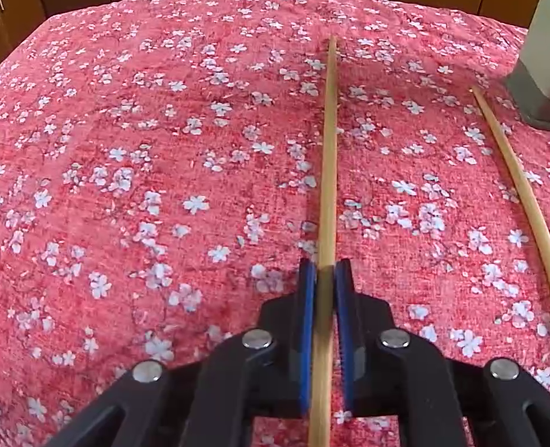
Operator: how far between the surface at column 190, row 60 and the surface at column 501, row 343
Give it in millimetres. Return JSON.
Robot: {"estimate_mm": 237}
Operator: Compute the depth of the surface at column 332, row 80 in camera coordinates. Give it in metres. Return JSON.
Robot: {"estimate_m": 0.193}
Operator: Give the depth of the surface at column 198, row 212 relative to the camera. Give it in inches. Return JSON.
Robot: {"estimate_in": 5.9}
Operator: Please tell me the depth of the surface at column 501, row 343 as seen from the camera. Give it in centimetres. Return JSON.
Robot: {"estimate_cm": 10.9}
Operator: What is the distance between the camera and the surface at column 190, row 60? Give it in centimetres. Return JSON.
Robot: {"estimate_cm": 21.6}
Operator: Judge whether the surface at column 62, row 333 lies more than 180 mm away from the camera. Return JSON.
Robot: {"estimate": false}
